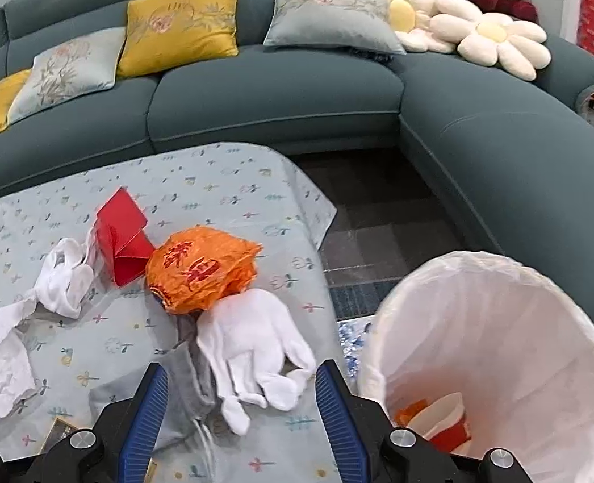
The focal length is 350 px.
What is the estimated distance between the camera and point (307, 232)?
1.214ft

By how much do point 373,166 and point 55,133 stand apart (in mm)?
1046

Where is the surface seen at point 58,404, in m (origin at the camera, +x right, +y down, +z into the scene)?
(-0.192, 0.131, 0.216)

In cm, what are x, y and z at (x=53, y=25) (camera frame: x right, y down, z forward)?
(-95.3, -96.7, 101.2)

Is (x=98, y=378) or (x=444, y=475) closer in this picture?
(x=444, y=475)

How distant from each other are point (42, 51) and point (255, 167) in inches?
51.13

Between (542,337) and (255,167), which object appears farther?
(255,167)

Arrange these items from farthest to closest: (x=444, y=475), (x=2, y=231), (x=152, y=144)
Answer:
(x=152, y=144) > (x=2, y=231) > (x=444, y=475)

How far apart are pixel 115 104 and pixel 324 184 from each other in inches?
27.51

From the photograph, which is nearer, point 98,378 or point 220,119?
point 98,378

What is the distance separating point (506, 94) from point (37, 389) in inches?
45.71

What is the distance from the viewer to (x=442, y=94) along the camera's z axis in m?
0.80

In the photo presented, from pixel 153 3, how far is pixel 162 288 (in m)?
1.23

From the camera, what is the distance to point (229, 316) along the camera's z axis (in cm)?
24.8

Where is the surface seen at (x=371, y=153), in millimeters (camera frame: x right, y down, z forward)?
(291, -338, 1310)

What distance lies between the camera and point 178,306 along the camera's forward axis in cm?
25.5

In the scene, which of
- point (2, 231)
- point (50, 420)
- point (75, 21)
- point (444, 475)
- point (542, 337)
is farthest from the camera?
point (75, 21)

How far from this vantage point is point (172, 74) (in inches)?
37.07

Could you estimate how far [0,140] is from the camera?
785 mm

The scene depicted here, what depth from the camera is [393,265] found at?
92.5 centimetres

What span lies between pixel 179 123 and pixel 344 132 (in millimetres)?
440

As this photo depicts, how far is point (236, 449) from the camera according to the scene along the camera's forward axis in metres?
0.21

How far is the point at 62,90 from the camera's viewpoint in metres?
0.85
